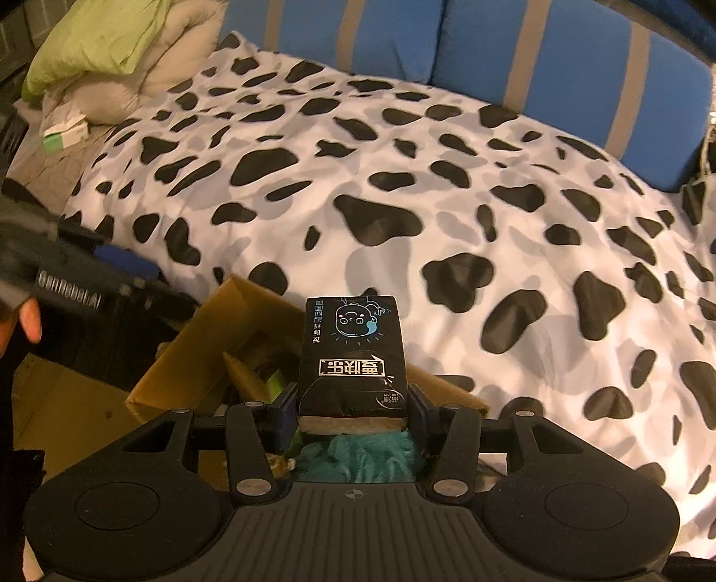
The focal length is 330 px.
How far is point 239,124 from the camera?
504 millimetres

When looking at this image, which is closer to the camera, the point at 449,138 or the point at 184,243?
the point at 184,243

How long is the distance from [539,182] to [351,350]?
43.4cm

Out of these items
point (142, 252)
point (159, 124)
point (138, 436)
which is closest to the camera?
point (138, 436)

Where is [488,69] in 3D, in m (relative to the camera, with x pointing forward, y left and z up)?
(0.498, -0.267, 0.481)

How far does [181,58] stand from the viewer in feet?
1.903

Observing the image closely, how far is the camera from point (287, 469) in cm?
28.1

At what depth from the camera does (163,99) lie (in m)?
0.586

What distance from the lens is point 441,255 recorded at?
1.081 feet

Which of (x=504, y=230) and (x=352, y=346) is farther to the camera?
(x=504, y=230)

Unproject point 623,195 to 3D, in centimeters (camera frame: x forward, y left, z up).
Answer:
(37.9, -42.6, 18.3)

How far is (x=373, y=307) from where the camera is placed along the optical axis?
156 mm

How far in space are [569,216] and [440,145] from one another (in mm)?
232

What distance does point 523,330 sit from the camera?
282mm

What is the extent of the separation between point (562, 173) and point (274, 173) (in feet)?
1.466

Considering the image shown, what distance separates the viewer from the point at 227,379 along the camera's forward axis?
1.158 ft

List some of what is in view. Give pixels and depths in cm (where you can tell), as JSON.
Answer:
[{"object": "black tissue pack", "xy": [353, 353], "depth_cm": 13.9}, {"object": "black-spotted white cover", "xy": [402, 201], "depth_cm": 38.2}, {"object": "green pillow", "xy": [98, 40]}, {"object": "open cardboard box", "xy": [196, 353], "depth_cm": 29.5}]

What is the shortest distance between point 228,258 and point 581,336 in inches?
15.17
